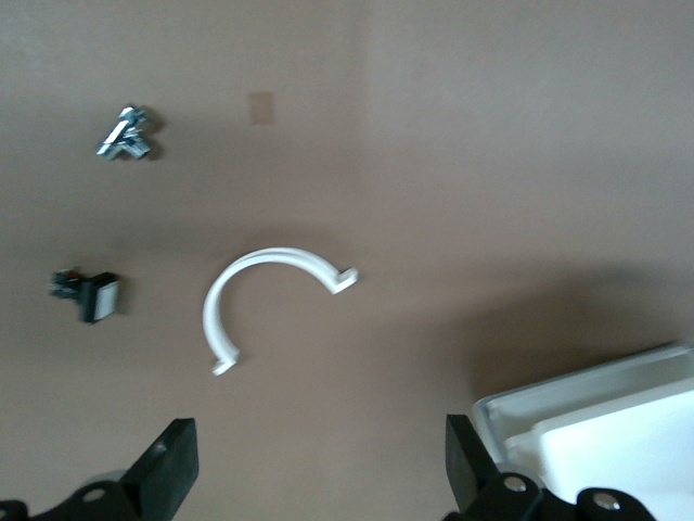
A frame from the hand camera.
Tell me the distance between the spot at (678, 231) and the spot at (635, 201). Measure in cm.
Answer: Around 6.7 cm
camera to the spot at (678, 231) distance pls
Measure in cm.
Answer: Around 46.7 cm
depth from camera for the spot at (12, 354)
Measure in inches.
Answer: Around 19.4 in
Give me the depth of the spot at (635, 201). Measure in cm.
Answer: Around 45.2 cm
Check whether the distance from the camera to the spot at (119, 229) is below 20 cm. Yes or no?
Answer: No
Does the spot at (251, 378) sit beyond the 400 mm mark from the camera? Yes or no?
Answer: Yes
